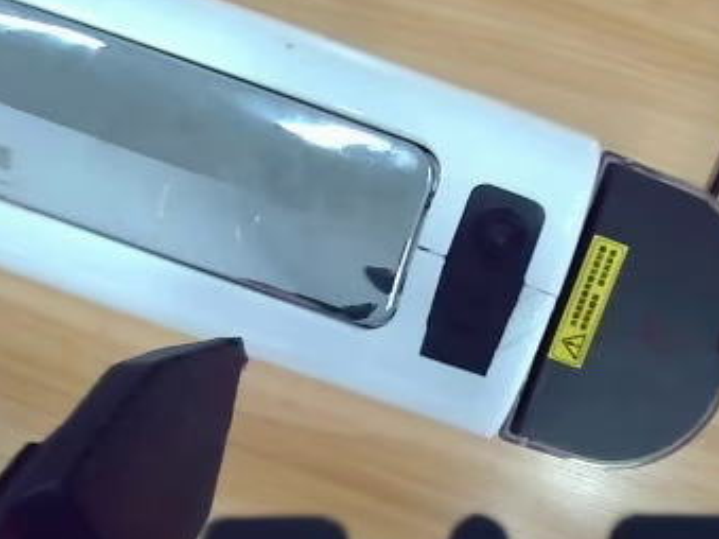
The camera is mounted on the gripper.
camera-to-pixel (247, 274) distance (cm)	17.7
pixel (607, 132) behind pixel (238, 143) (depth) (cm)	19.0
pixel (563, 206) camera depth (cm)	16.0
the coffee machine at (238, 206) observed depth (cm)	17.4
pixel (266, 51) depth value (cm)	18.5
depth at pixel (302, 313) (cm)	17.6
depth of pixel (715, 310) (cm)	19.7
